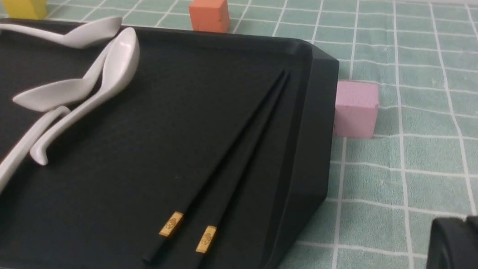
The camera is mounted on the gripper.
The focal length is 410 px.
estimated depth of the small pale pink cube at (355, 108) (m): 0.31
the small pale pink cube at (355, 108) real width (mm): 32
